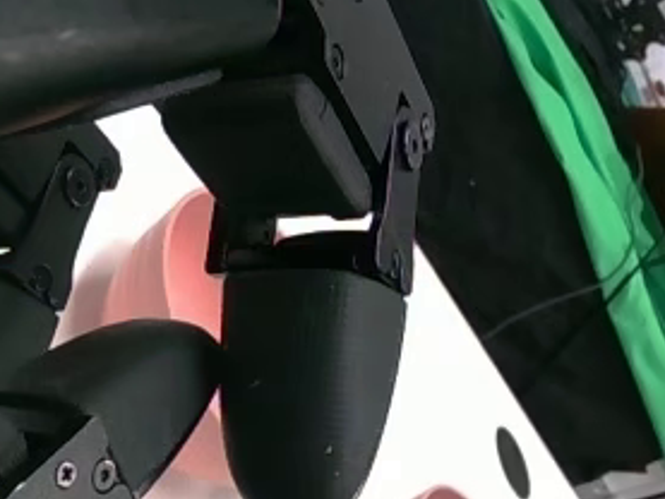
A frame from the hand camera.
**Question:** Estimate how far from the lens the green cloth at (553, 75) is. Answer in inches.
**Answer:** 37.7

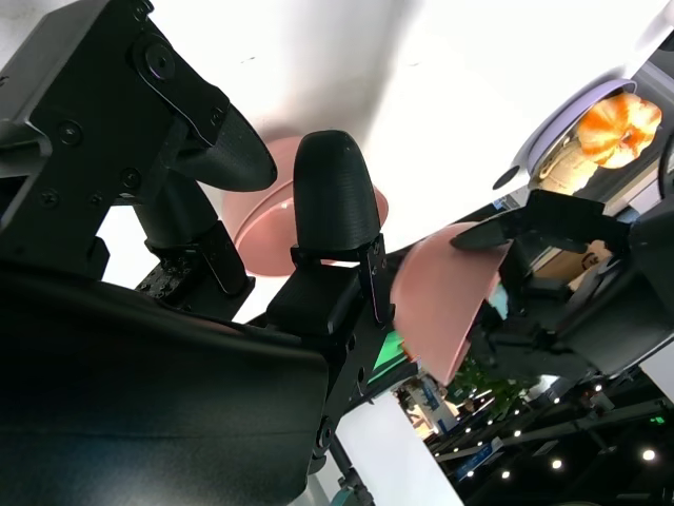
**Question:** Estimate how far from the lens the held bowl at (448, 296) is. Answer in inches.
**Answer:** 10.5

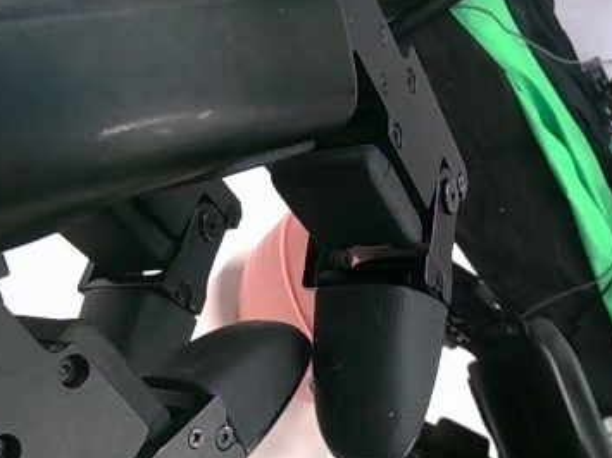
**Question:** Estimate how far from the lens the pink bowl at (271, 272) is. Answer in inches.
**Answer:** 12.8

